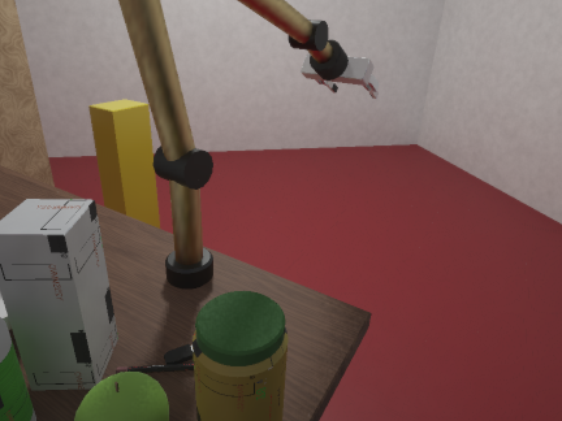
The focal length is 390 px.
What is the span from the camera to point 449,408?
137.5 centimetres

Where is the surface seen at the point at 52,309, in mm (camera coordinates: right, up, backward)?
(-214, -92, -372)

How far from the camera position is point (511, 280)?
2057 mm

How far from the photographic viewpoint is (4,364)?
0.33 metres

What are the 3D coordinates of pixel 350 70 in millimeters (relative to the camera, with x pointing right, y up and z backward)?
(144, 288, -780)

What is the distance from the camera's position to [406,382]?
4.799ft

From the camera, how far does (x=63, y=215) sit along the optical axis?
0.37 m

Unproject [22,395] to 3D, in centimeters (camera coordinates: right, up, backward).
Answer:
(-23.1, -16.5, -36.0)

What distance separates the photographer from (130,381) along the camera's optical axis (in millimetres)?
350

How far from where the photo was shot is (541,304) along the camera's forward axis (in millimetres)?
1888

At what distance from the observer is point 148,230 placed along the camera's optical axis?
71.4 cm

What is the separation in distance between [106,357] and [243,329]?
0.760 feet

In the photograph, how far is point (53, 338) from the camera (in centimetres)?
38.8
